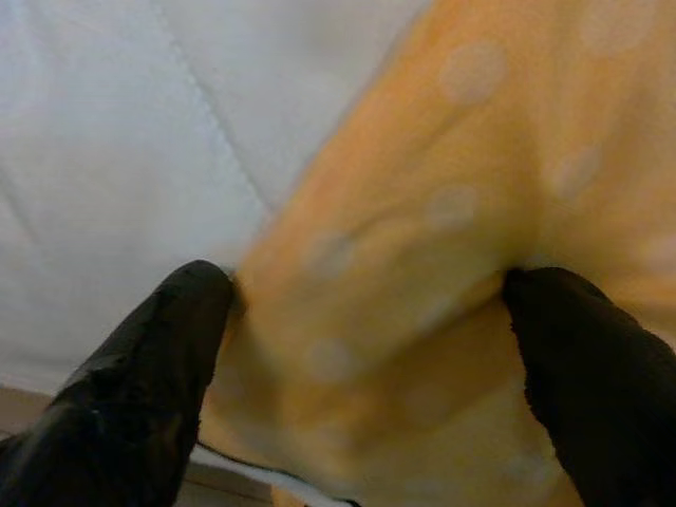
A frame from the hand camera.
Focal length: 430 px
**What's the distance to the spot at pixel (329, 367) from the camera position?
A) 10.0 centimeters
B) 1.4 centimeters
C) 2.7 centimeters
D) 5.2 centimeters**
A

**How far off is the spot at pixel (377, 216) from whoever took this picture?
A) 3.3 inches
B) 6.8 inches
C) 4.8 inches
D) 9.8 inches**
A

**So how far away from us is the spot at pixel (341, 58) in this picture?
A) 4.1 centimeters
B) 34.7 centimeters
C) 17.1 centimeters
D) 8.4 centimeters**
D

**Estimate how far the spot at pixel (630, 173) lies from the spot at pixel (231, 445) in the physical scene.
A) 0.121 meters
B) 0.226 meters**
A

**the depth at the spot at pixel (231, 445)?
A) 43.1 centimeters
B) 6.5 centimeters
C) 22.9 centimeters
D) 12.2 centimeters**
D

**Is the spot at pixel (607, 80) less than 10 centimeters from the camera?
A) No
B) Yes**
B

